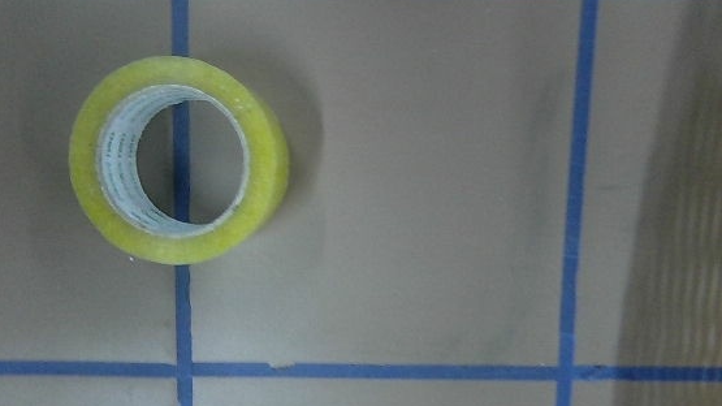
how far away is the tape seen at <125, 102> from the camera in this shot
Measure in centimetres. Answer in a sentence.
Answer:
The tape seen at <125, 102> is at a depth of 31.8cm.
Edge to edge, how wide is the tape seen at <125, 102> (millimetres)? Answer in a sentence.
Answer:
A grasp on the tape seen at <125, 102> requires a jaw opening of about 111mm.
